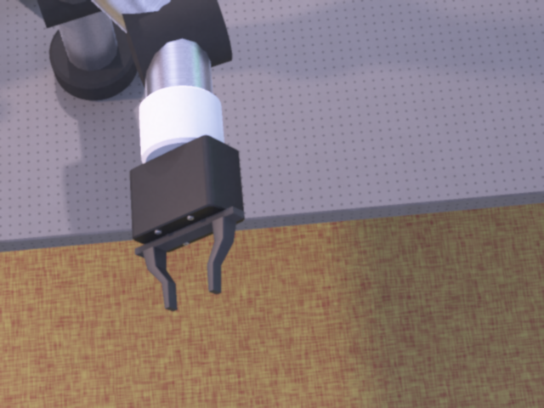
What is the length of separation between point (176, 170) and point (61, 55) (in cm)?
41.8

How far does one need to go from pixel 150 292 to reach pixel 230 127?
840mm

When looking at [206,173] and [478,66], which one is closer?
[206,173]

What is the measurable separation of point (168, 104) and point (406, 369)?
1.181 metres

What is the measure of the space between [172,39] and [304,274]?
1158 mm

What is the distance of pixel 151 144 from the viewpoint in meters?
0.999

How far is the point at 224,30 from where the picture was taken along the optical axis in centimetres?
104.5

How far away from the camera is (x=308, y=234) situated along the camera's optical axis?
2187 mm

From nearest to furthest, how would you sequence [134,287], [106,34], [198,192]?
[198,192] < [106,34] < [134,287]

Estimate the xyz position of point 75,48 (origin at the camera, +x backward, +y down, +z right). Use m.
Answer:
(-1.310, -0.161, -0.204)

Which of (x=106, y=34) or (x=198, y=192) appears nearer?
(x=198, y=192)

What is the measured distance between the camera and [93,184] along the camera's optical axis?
133.5 cm

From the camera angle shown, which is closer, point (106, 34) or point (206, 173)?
point (206, 173)

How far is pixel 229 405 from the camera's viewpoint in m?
2.071

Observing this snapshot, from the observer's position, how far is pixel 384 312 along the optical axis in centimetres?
213.0

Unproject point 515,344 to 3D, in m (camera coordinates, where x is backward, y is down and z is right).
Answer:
(-2.104, 0.234, 0.405)

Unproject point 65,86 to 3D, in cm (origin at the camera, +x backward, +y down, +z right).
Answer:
(-136.1, -12.7, -22.3)

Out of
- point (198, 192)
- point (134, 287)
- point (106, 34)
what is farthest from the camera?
point (134, 287)

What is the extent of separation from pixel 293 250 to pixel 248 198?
0.857 meters

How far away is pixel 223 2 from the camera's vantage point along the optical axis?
142.0 centimetres

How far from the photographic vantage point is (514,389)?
6.805 ft

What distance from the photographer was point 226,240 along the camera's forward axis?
0.961 metres

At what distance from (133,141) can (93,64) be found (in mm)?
92
